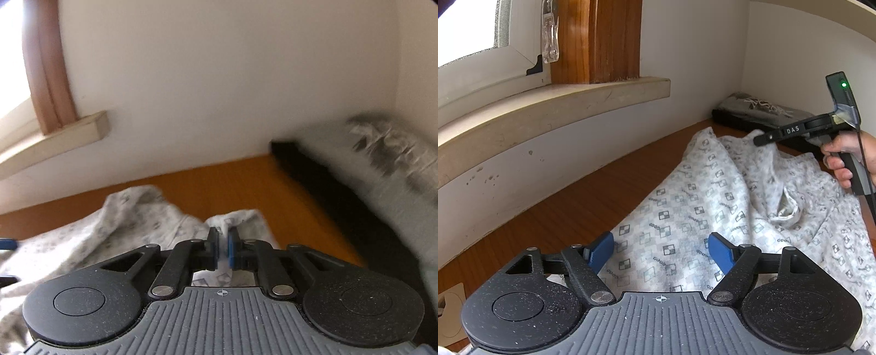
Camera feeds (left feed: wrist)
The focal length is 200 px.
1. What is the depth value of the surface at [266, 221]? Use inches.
8.0in from the camera.
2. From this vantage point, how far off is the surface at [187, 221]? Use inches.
The surface at [187, 221] sits about 6.7in away.
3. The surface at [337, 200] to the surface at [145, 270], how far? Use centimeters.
My estimate is 20.0cm.
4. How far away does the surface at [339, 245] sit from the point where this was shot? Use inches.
Depth: 6.6in.
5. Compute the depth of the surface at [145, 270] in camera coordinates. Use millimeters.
Depth: 67mm.
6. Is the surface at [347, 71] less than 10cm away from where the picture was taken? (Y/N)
N
